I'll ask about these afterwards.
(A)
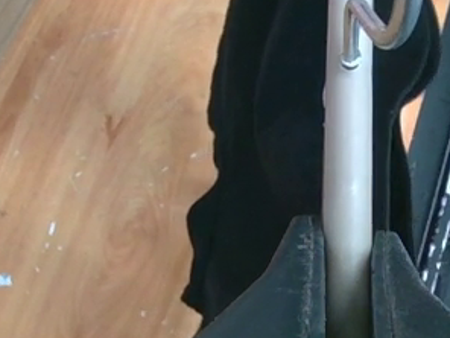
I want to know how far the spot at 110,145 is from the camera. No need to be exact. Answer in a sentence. The distance between the camera and the spot at 110,145 comes out to 460 mm.
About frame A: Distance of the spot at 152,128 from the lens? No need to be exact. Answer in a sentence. Judging by eye, the spot at 152,128 is 466 mm from the camera.
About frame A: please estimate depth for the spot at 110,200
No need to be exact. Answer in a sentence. The estimated depth of the spot at 110,200 from the camera is 451 mm.
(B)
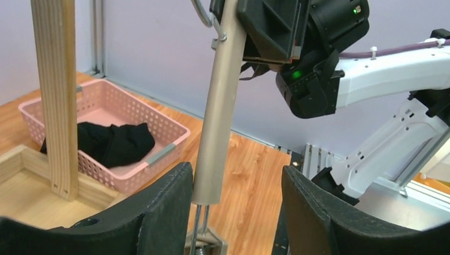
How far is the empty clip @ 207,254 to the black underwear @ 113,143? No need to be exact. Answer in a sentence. The straight-line distance between the empty clip @ 207,254 and the black underwear @ 113,143 is 493 mm.
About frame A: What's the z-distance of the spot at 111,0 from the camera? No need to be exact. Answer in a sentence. The camera is separated from the spot at 111,0 by 485 mm.
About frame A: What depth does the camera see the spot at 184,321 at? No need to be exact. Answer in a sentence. Along the camera's viewing axis, the spot at 184,321 is 437 mm out.
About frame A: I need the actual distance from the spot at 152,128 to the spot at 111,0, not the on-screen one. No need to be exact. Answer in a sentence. The vector from the spot at 152,128 to the spot at 111,0 has a length of 98 mm.
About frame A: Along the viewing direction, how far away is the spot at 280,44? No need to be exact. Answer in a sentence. The distance between the camera and the spot at 280,44 comes out to 177 mm.
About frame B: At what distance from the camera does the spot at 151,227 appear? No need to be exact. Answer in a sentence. The z-distance from the camera to the spot at 151,227 is 82 mm.
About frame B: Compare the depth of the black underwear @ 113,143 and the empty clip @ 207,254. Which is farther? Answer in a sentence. Comparing how far the black underwear @ 113,143 and the empty clip @ 207,254 are from the camera, the farther is the black underwear.
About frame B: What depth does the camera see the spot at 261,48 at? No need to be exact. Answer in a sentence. The spot at 261,48 sits 206 mm from the camera.
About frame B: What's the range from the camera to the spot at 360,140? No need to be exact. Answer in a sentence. Along the camera's viewing axis, the spot at 360,140 is 804 mm out.
